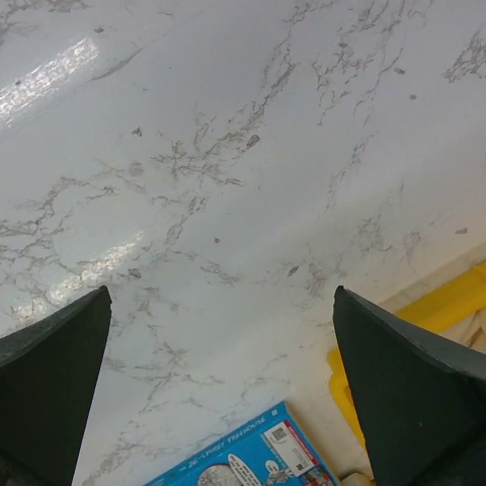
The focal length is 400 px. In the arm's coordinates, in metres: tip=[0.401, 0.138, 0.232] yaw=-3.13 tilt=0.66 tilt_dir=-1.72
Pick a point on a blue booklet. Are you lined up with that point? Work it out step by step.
Blue booklet: at (237, 457)
Going straight down, the gripper lands at: (193, 214)
Gap right in the picture ~ 0.037 m
Gap up in the picture ~ -0.249 m
Picture right, in the arm's axes = (cos(yaw), sin(yaw)) = (cos(-3.13), sin(-3.13)) = (-1.000, -0.012)
Picture up, in the arm's axes = (-sin(yaw), cos(yaw)) = (0.012, -1.000)
Move = gap right * picture right + gap up * picture up = 0.037 * (-1.000, -0.012) + (-0.249) * (0.012, -1.000) = (-0.040, 0.249) m
Target = tip + move = (0.401, 0.138) + (-0.040, 0.249) = (0.361, 0.387) m
Distance to move = sqrt((-0.040)**2 + 0.249**2) = 0.252 m
Lined up (within 0.02 m)? 0.252 >= 0.02, so no
